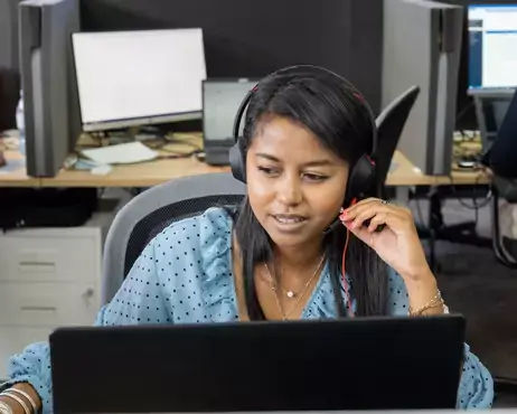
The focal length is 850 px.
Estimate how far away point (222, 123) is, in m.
2.732
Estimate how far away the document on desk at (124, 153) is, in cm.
280.1
